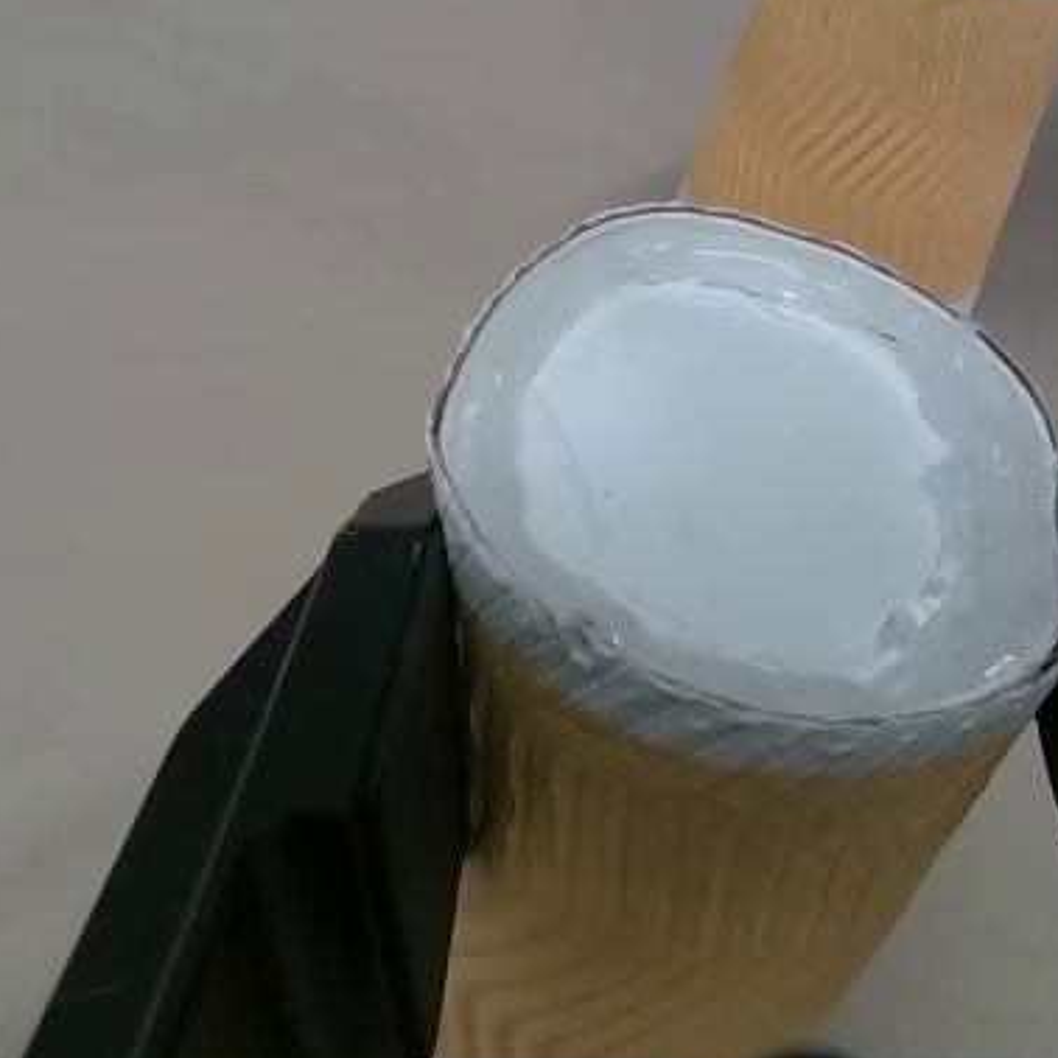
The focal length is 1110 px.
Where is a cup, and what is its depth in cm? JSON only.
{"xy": [877, 113], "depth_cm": 18.8}
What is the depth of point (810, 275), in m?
0.101
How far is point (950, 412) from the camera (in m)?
0.092
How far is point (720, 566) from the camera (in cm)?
7.6
